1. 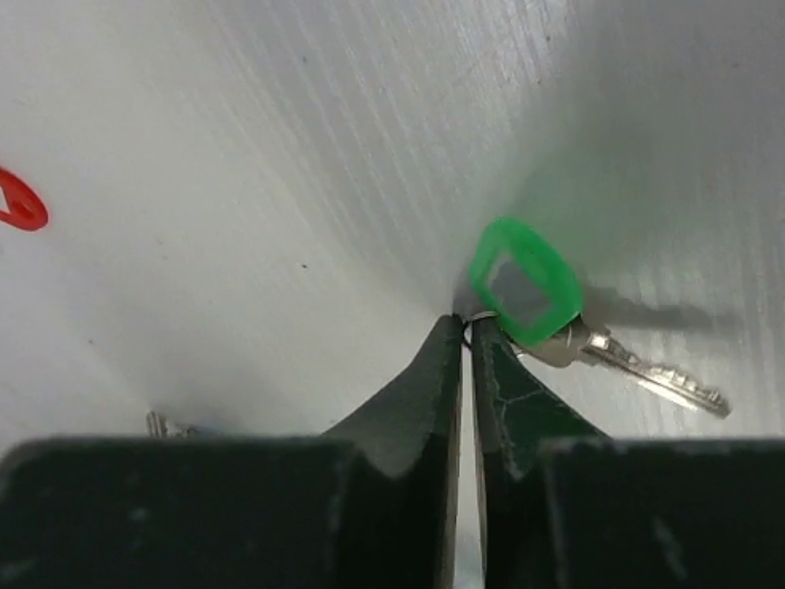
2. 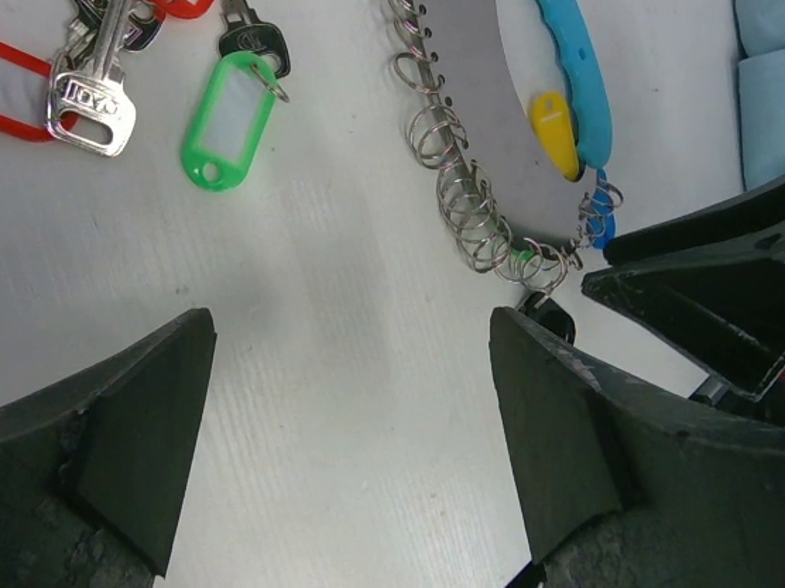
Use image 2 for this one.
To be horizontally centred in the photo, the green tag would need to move right.
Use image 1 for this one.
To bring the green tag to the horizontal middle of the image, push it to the left.
